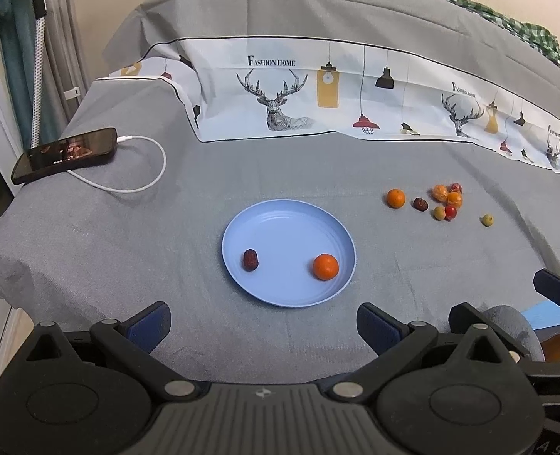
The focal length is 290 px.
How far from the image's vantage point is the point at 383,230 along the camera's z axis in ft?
1.579

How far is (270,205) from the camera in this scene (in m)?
0.468

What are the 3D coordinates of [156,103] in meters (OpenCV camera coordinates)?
(-0.220, -0.228, 0.451)

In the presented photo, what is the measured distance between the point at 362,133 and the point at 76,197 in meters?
0.657

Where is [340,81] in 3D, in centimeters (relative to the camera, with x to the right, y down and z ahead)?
(16.8, -39.6, 69.3)

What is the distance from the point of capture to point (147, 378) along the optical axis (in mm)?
60

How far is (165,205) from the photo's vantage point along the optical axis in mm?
405

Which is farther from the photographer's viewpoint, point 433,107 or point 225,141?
point 433,107

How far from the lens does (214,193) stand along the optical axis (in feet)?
1.635

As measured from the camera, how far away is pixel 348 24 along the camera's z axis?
0.595m

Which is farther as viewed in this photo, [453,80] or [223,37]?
[453,80]

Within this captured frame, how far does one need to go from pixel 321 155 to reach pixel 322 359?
433 mm

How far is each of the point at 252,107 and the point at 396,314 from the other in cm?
58.3

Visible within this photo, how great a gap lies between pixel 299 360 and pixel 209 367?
11.0 centimetres

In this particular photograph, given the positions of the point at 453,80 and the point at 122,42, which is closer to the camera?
the point at 122,42

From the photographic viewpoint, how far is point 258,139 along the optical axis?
640mm

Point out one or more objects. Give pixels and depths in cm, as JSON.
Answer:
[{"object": "blue plate", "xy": [274, 225], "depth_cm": 45.7}, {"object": "grey bench", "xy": [120, 248], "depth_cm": 28.3}]

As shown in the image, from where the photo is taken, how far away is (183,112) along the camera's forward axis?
0.537 metres
